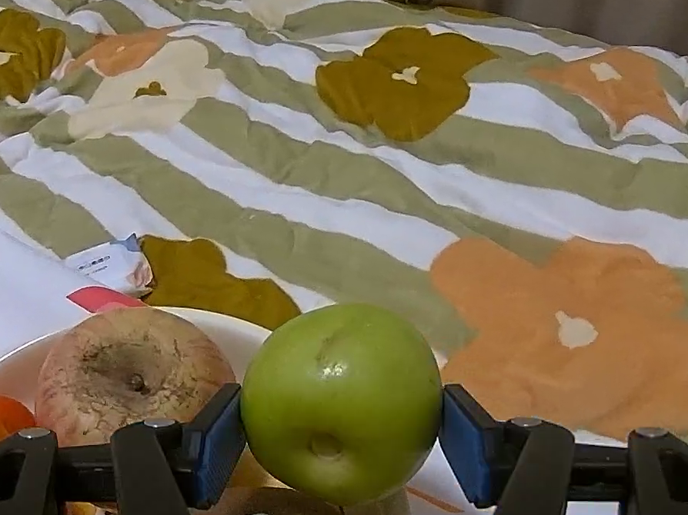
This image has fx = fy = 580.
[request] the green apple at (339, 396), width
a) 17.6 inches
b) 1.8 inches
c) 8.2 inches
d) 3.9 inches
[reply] b) 1.8 inches
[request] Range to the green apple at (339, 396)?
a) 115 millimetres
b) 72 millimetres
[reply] a) 115 millimetres
